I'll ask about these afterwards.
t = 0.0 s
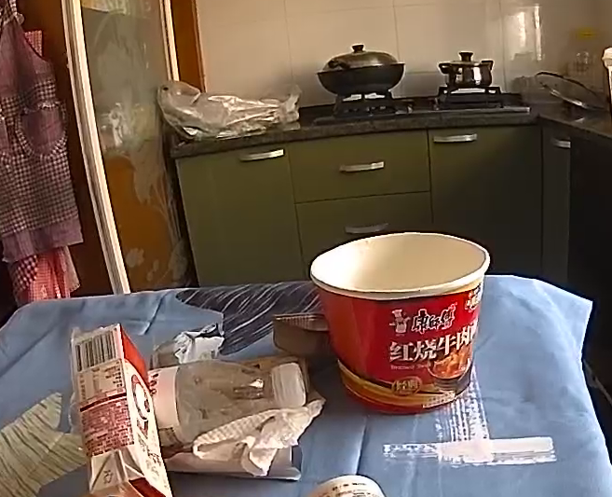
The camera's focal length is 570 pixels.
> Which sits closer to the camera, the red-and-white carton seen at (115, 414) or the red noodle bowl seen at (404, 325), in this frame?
red-and-white carton
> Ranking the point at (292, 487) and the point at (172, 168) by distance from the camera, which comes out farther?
point at (172, 168)
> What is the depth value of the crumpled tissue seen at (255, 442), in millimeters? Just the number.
342
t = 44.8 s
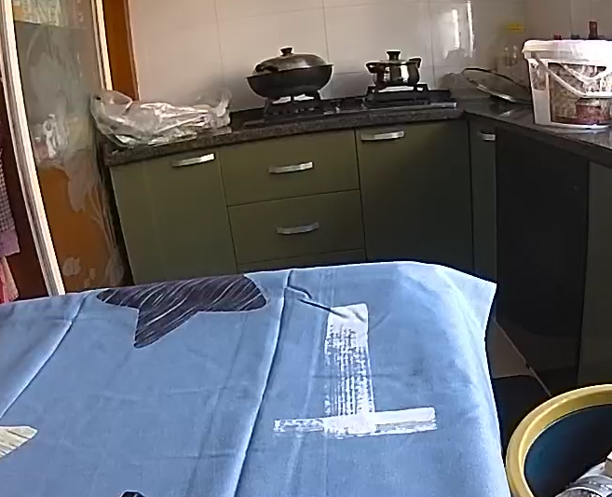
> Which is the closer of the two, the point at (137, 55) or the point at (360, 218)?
point at (360, 218)
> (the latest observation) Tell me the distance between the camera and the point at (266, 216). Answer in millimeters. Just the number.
2012
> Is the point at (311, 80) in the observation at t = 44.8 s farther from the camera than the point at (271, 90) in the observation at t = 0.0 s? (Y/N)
N
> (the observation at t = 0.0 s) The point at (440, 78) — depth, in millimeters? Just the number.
2293
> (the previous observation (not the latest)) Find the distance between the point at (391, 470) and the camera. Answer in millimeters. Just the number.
352
